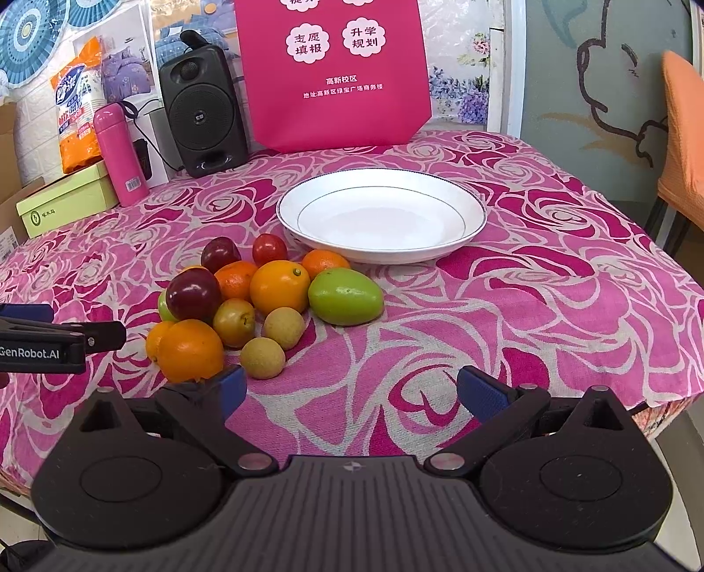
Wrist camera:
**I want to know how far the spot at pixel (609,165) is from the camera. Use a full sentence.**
From the lens, the spot at pixel (609,165) is about 623 millimeters away.

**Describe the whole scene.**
A black gripper with open jaws faces a table covered in a pink rose-patterned cloth, with a pile of mixed fruit and a round white dish on it. Behind them are a large pink bag, a black device, a pink bottle, a green box and an orange and white packet. An orange seat is partly visible on the right.

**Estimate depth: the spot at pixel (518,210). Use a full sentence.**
The camera is separated from the spot at pixel (518,210) by 310 millimeters.

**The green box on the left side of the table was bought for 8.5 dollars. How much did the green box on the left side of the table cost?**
The green box cost 8.5 dollars.

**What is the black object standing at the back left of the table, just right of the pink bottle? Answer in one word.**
Speaker

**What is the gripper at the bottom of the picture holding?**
It isn't holding anything; its jaws are open and empty.

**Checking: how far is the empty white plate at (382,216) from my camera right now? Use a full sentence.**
The depth at the empty white plate at (382,216) is 320 millimeters.

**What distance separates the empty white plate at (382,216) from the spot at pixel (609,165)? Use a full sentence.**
The spot at pixel (609,165) lies at a distance from the empty white plate at (382,216) of about 753 millimeters.

